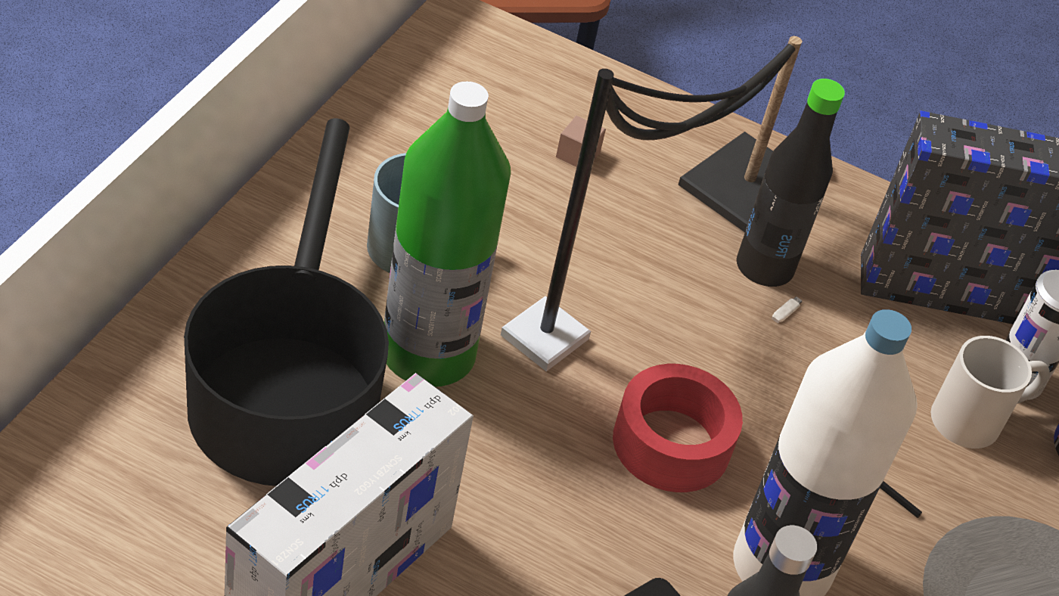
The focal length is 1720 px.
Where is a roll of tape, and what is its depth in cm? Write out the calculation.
Pixel: (667, 455)
Endpoints: (659, 489), (695, 367)
Span in the image = √((695 − 659)² + (489 − 367)²) = 127 px
Real span ≈ 11.7 cm
Depth = focal length × real span / span in the image = 1720 × 11.7 / 127 = 158.5 cm
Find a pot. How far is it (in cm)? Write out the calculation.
Pixel: (284, 351)
Endpoints: (248, 270), (385, 368)
Span in the image = √((385 − 248)² + (368 − 270)²) = 168 px
Real span ≈ 14.6 cm
Depth = focal length × real span / span in the image = 1720 × 14.6 / 168 = 149.5 cm
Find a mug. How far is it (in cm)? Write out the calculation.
Pixel: (978, 403)
Endpoints: (957, 444), (1015, 345)
Span in the image = √((1015 − 957)² + (444 − 345)²) = 115 px
Real span ≈ 10.5 cm
Depth = focal length × real span / span in the image = 1720 × 10.5 / 115 = 157.0 cm
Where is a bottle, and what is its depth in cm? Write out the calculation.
Pixel: (445, 242)
Endpoints: (396, 223), (497, 242)
Span in the image = √((497 − 396)² + (242 − 223)²) = 103 px
Real span ≈ 8.6 cm
Depth = focal length × real span / span in the image = 1720 × 8.6 / 103 = 143.6 cm
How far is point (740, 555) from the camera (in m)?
1.454
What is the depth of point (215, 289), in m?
1.469
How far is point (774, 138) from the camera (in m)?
1.855
